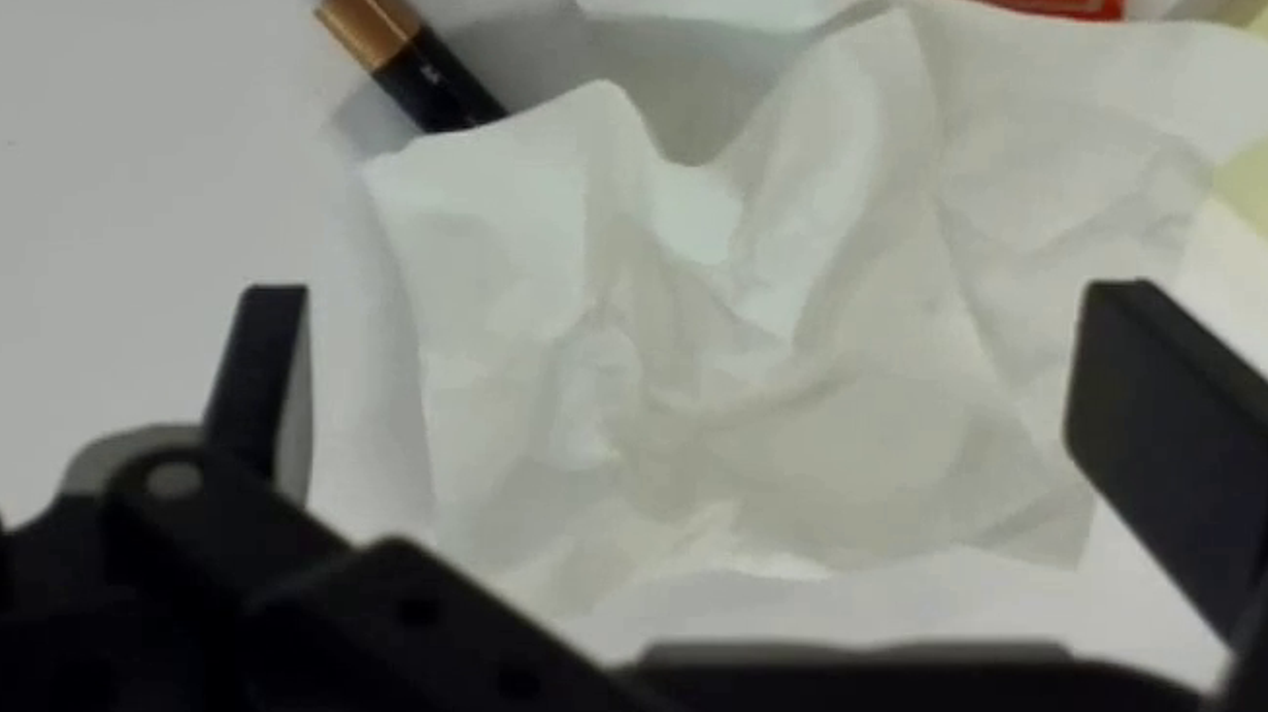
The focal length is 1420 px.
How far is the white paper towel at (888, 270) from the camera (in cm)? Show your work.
Physical size: about 13.9 cm
Endpoints: (417, 318), (1184, 240)
Apparent size = sqrt((1184 - 417)^2 + (318 - 240)^2) = 771 px
Distance from the camera = focal length * physical size / apparent size = 1420 * 13.9 / 771 = 25.6 cm
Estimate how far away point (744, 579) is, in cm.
29.3
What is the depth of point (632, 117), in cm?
24.6
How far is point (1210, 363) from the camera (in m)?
0.14
